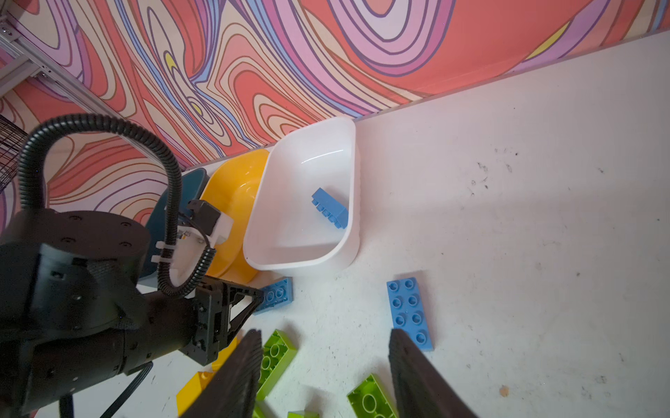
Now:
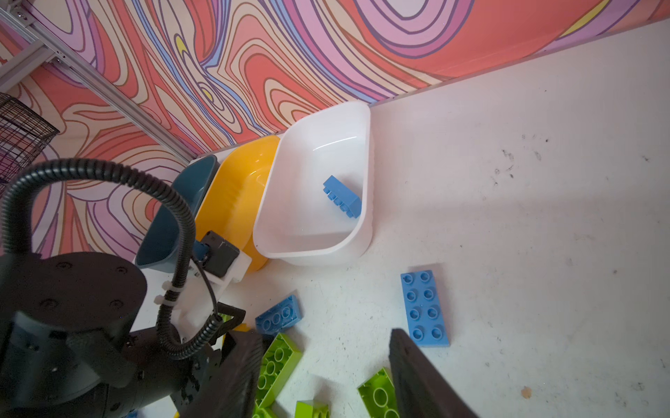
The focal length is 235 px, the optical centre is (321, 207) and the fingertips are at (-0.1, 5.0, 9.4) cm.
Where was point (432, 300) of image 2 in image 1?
[416, 306]
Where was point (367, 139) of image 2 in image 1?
[353, 152]
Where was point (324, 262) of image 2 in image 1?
[313, 273]
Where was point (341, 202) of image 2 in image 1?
[329, 214]
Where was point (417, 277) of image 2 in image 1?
[402, 285]
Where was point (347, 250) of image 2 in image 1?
[336, 260]
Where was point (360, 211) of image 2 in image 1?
[347, 222]
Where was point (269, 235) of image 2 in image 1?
[259, 247]
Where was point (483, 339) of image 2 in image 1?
[464, 342]
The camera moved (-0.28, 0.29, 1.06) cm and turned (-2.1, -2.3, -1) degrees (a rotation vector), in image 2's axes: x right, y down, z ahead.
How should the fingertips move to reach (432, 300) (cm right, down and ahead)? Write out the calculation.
Match in image 1: (416, 306)
Lens distortion: small
Without the rotation = (416, 306) rotated by (2.1, 2.3, 1) degrees = (424, 299)
Disparity in x = 424 - 432 = -8 px, too small to triangulate
Estimated depth ≈ 22.7 cm
Right of the camera ≈ 10.8 cm
Down from the camera ≈ 8.4 cm
Offset = (right, down, depth) - fingertips = (10.8, 8.4, 22.7) - (-0.1, 5.0, 9.4) = (10.9, 3.4, 13.3) cm
Between the fingers? no
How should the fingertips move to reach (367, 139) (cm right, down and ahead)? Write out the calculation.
Match in image 1: (353, 152)
Lens distortion: small
Without the rotation = (353, 152) rotated by (2.1, 2.3, 1) degrees = (364, 143)
Disparity in y = 143 - 139 = 4 px, too small to triangulate
Estimated depth ≈ 31.0 cm
Right of the camera ≈ 6.1 cm
Down from the camera ≈ -8.5 cm
Offset = (right, down, depth) - fingertips = (6.1, -8.5, 31.0) - (-0.1, 5.0, 9.4) = (6.2, -13.5, 21.6) cm
Between the fingers? no
